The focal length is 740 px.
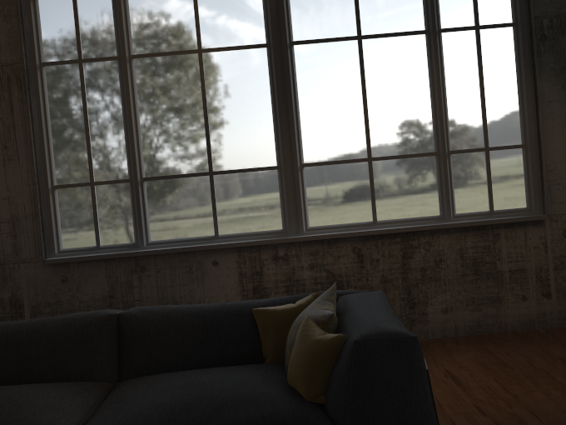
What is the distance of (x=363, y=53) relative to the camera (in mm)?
6250

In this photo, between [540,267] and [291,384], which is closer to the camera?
[291,384]

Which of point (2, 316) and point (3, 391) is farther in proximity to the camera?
point (2, 316)

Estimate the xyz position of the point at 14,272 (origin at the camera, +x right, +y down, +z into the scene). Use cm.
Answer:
(-225, 51, 623)

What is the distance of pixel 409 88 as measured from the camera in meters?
6.27

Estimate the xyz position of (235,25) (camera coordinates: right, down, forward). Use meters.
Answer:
(-0.40, -1.58, 6.23)

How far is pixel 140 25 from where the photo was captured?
622cm

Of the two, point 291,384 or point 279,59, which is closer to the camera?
point 291,384

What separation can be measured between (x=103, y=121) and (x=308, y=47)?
1841 millimetres

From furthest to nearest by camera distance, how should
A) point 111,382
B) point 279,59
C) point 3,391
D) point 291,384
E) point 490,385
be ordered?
point 279,59 > point 490,385 > point 111,382 > point 3,391 > point 291,384

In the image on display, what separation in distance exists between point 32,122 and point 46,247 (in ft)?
3.50

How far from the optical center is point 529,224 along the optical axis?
625cm

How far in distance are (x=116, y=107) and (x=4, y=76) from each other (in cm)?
95

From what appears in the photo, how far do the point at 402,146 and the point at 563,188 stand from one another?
4.64 ft

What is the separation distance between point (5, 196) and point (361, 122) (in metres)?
3.06

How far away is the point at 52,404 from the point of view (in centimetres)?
328

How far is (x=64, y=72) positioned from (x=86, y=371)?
10.8 ft

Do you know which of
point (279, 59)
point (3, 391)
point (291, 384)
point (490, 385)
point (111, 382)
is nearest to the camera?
point (291, 384)

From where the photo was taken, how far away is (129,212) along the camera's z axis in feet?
20.6

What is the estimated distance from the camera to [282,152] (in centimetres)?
624

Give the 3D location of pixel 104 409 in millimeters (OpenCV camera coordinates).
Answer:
(-776, 856, 3227)

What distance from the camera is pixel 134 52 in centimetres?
623

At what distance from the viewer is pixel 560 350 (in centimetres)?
554
